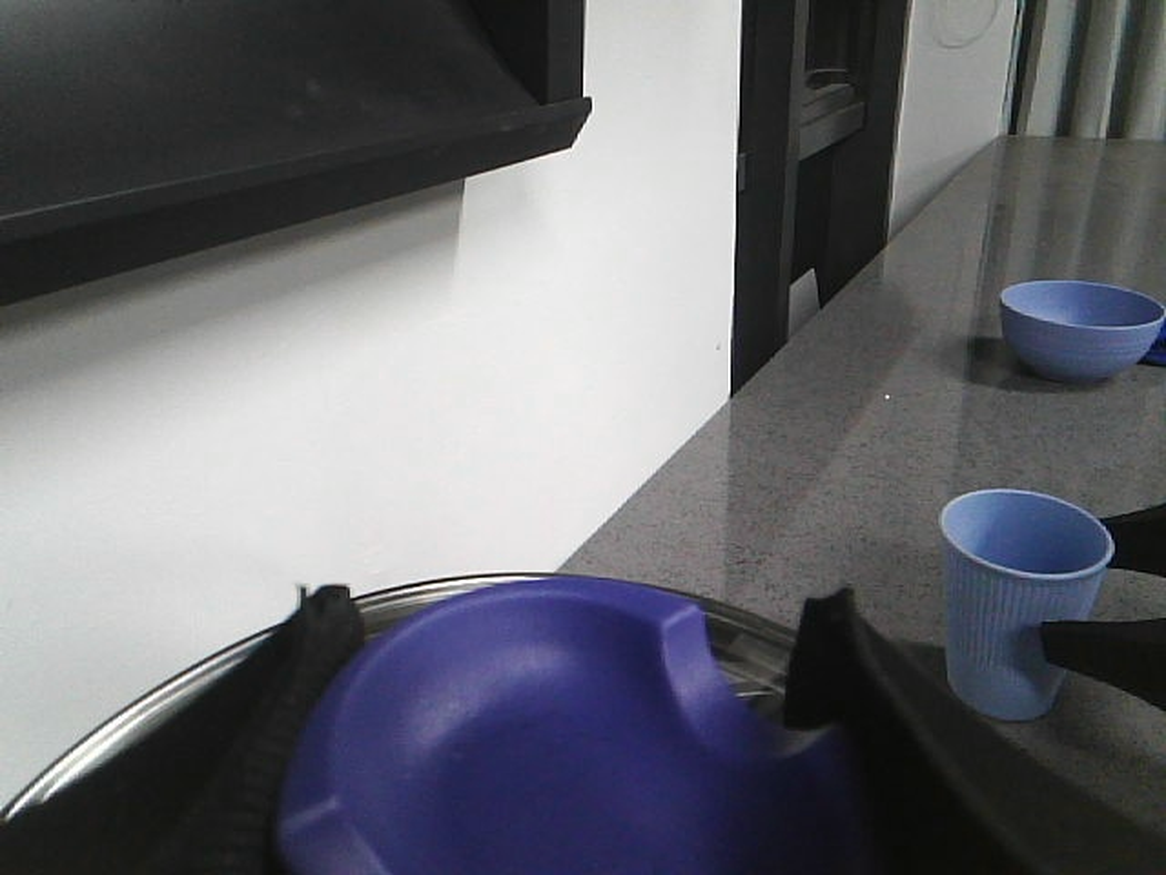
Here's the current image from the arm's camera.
the pale blue ribbed cup at pixel (1026,555) overall length (millimetres): 121
camera proximity the blue bowl at pixel (1079,332) vs the pale blue ribbed cup at pixel (1026,555): pale blue ribbed cup
